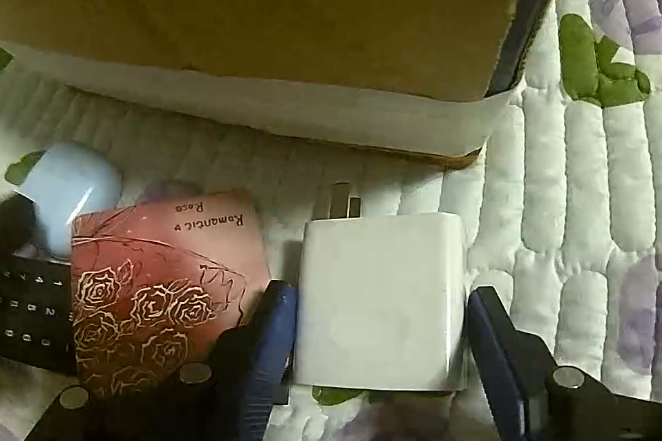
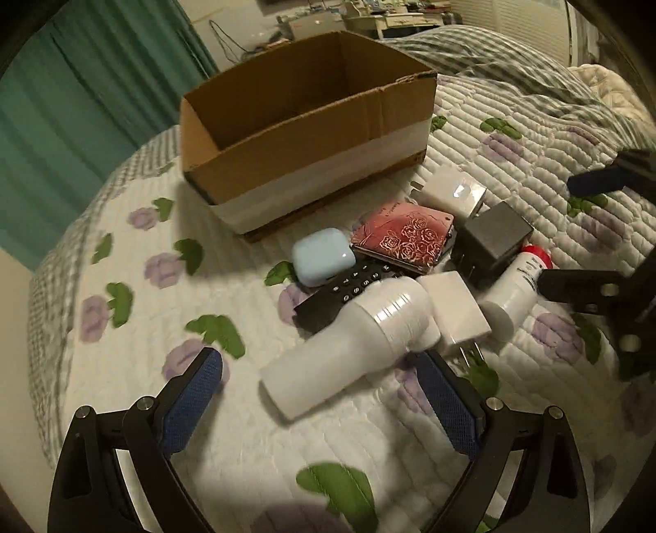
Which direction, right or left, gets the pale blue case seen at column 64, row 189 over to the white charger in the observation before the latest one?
right
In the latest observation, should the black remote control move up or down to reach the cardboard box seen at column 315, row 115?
up
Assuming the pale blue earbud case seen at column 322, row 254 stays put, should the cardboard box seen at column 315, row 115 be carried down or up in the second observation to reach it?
down
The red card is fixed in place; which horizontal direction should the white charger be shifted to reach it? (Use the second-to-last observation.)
left
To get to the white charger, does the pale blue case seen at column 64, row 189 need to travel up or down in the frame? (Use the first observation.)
down
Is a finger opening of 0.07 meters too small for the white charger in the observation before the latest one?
no
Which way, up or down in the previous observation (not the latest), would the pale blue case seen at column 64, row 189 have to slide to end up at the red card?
down
